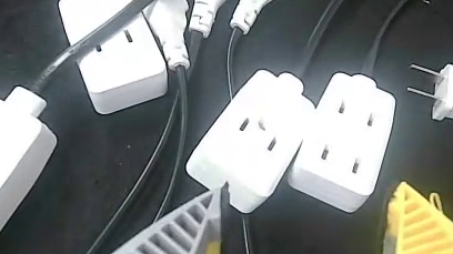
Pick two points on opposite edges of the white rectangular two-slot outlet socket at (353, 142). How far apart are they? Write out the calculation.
True size ≈ 2.9 cm
Edges: (311, 125), (383, 155)
Size in pixels = √((383 - 311)² + (155 - 125)²) = 78 px
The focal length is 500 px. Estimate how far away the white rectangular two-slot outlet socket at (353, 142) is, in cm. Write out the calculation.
Distance = focal length · true size / size in pixels = 500 · 2.9 / 78 = 18.6 cm
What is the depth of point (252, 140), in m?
0.178
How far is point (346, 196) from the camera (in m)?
0.182
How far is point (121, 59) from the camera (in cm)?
19.4
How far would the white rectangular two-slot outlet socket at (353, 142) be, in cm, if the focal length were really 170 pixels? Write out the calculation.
Distance = focal length · true size / size in pixels = 170 · 2.9 / 78 = 6.3 cm
